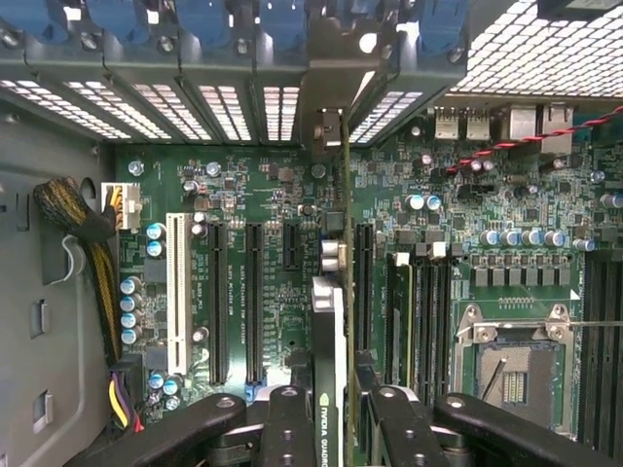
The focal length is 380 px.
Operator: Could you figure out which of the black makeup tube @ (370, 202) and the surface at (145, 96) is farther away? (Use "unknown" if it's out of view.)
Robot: unknown
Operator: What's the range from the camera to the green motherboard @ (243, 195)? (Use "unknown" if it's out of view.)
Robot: roughly 0.217m
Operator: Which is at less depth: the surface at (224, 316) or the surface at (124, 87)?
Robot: the surface at (124, 87)
